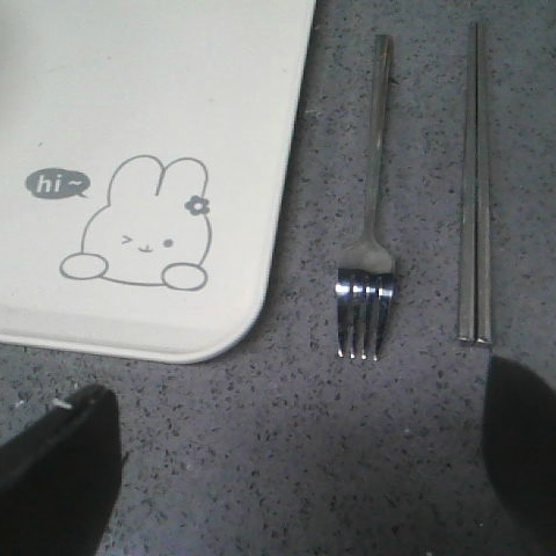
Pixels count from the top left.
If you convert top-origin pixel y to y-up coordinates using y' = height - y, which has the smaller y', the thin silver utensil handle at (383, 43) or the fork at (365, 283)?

the fork

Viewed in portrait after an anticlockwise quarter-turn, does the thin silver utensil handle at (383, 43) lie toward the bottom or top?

top

